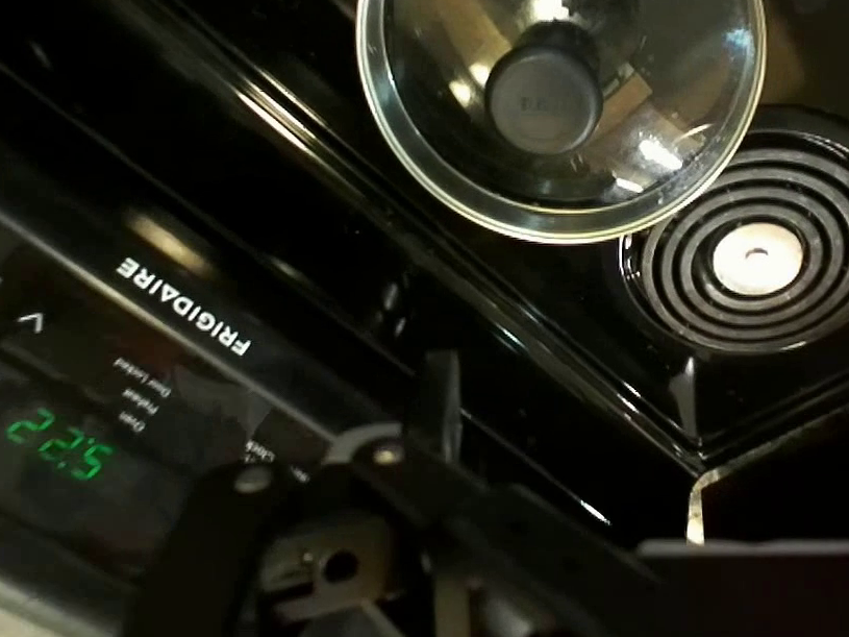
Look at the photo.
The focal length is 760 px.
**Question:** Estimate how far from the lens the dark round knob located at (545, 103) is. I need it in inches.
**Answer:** Depth: 13.5 in.

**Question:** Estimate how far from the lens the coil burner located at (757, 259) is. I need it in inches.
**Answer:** Depth: 18.2 in.

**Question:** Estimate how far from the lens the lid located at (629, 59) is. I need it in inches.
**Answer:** Depth: 16.0 in.

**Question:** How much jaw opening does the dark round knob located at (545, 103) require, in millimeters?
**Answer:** roughly 51 mm

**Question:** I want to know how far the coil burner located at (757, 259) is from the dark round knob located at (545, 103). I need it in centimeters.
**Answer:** It's about 18.9 cm.

